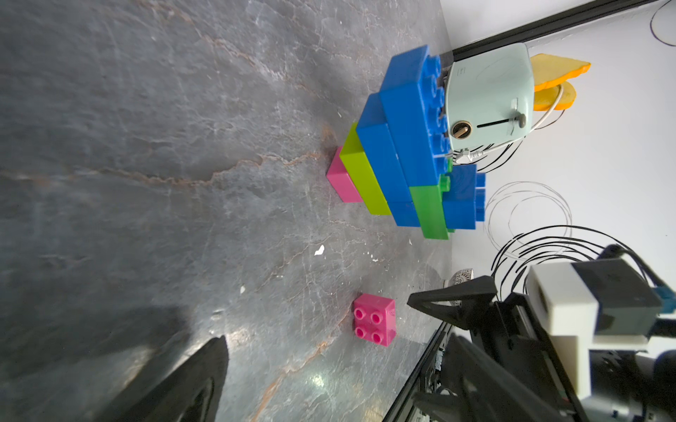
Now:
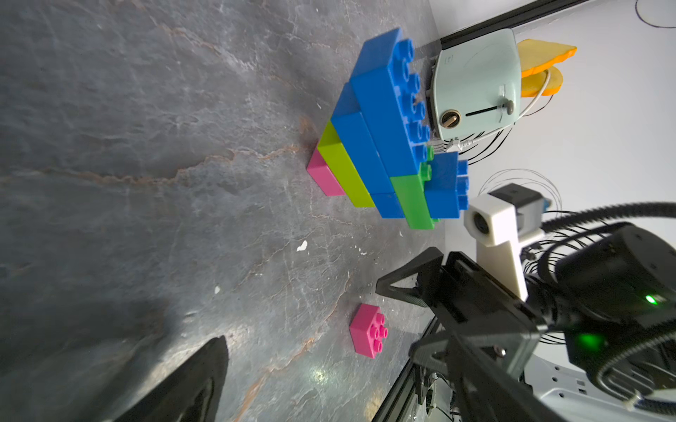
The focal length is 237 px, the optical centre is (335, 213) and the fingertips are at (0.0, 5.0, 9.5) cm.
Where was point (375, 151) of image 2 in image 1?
[397, 161]
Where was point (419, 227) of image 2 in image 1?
[433, 236]
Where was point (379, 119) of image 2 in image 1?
[404, 131]
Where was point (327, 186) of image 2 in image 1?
[345, 193]
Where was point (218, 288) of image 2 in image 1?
[243, 288]
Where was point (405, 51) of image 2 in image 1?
[433, 68]
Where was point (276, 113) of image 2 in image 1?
[301, 121]
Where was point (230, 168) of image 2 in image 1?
[258, 173]
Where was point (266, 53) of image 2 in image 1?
[294, 63]
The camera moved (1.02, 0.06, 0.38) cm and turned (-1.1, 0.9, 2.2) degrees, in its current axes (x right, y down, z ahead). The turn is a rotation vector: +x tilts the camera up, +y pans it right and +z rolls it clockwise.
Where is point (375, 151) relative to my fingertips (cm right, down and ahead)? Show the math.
Same point in image 1: (397, 161)
Lens distortion: small
Without the rotation = (397, 161) rotated by (1.1, -0.9, -2.2) degrees = (391, 154)
Parallax in x = 391 - 375 = 16 px
Pixels from centre = 391 - 335 = 56 px
Depth = (focal length × move right - pixels from centre × move ahead) / parallax = (237 × 1.02 - 56 × 0.38) / 16 = (241.74 - 21.28) / 16 = 220.46 / 16 = 13.8 cm
Right of the camera ≈ 2.3 cm
Down from the camera ≈ -3.4 cm
Offset = (right, down, depth) - fingertips = (2.3, -3.4, 13.8) - (0.0, 5.0, 9.5) = (2.3, -8.4, 4.3) cm
Between the fingers? no
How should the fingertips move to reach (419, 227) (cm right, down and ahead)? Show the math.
Same point in image 1: (433, 236)
Lens distortion: small, but non-square pixels can throw off triangulation
Depth by eye ≈ 18.9 cm
Right of the camera = (x - centre x) × depth / focal length = (419 - 335) × 18.9 / 237 = 6.7 cm
Down from the camera = (y - centre y) × depth / focal length = (227 - 213) × 18.9 / 237 = 1.1 cm
Offset = (right, down, depth) - fingertips = (6.7, 1.1, 18.9) - (0.0, 5.0, 9.5) = (6.7, -3.9, 9.4) cm
Between the fingers? no
